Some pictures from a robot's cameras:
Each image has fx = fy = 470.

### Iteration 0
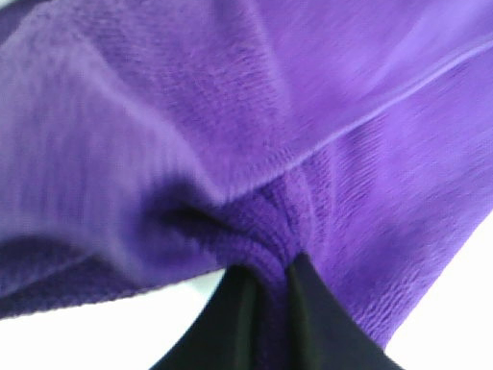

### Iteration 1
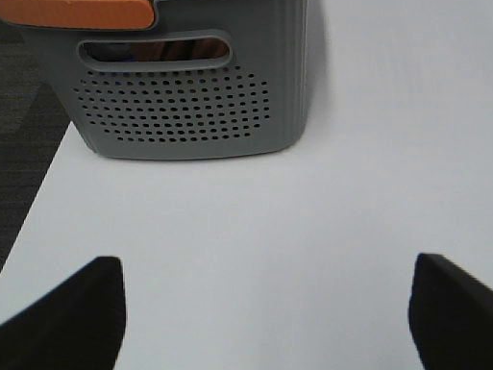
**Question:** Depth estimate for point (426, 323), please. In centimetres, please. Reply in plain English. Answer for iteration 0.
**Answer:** Close to 22 cm.

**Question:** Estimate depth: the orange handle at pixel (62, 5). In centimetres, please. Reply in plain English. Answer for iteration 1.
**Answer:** Roughly 32 cm from the viewpoint.

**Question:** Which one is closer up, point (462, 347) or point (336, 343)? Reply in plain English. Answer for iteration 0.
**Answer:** Point (336, 343), by the look of it.

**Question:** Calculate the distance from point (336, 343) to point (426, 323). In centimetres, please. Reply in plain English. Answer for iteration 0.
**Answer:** Roughly 16 cm.

